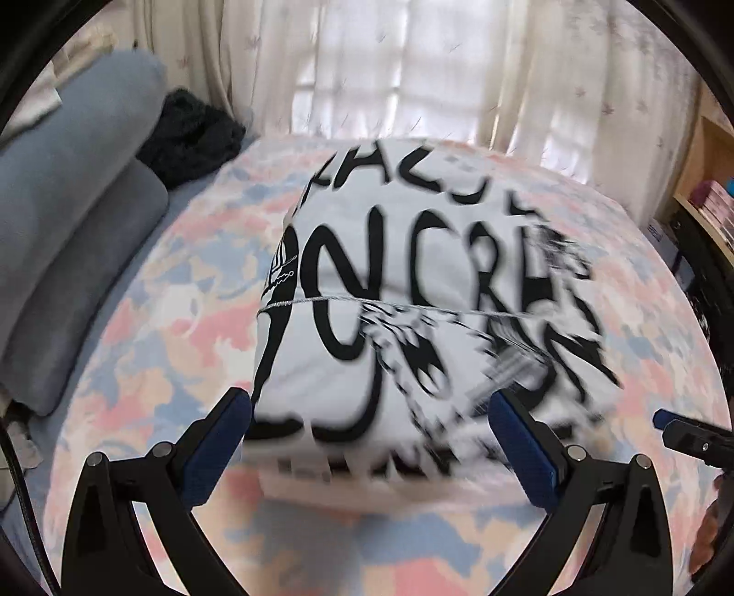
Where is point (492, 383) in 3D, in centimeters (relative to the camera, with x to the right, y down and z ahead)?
(8.3, 5.1, 16.8)

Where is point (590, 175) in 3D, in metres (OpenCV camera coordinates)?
(0.975, -0.575, 0.834)

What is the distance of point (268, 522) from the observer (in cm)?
19.7

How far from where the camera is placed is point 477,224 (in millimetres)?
218

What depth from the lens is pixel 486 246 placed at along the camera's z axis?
0.210 m

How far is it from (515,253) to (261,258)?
0.374 m

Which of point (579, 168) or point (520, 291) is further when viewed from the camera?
point (579, 168)

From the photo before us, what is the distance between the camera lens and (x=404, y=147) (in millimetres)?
242

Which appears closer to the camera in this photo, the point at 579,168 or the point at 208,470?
the point at 208,470

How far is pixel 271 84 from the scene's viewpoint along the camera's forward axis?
67.5 centimetres

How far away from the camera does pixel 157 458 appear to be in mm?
64

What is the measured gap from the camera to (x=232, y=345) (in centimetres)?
32.9

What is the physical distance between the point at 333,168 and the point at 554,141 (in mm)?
1052

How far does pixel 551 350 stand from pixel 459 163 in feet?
0.639

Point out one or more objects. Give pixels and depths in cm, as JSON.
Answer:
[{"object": "folded garment", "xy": [426, 302], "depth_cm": 19.2}]

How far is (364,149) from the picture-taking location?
0.241 metres

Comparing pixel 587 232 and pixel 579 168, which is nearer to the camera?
pixel 587 232

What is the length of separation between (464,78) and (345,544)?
1.124 metres
